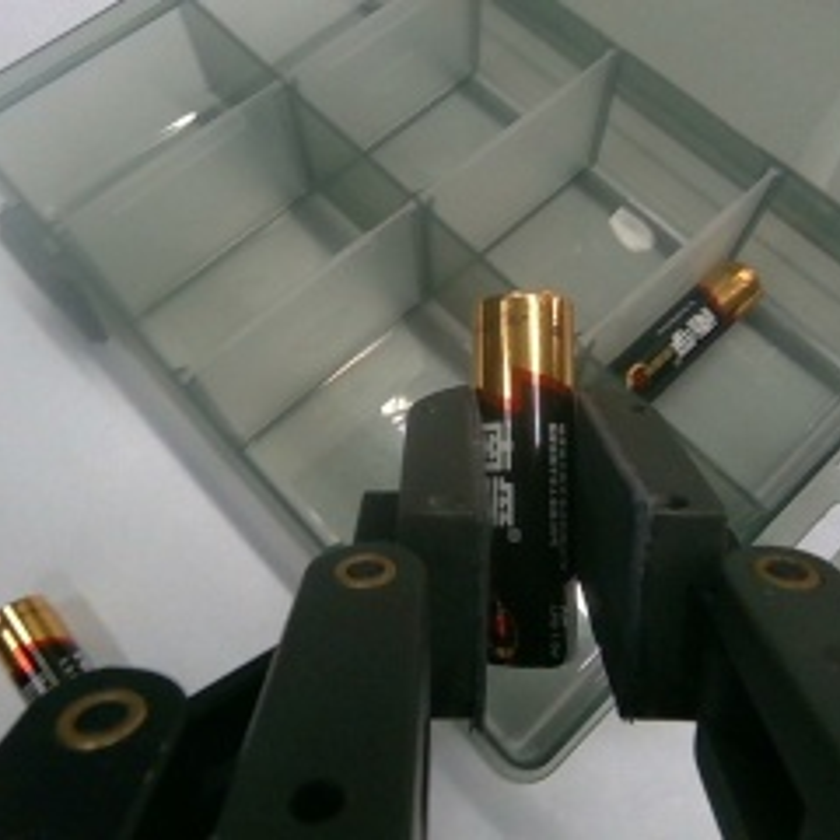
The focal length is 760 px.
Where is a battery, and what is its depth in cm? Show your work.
Pixel: (523, 320)
Endpoints: (525, 292), (525, 666)
Span in the image = 666 - 292 = 374 px
Real span: about 4.9 cm
Depth = focal length * real span / span in the image = 760 * 4.9 / 374 = 10.0 cm
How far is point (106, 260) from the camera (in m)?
0.180
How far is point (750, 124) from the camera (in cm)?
22.2
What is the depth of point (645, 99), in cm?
18.7
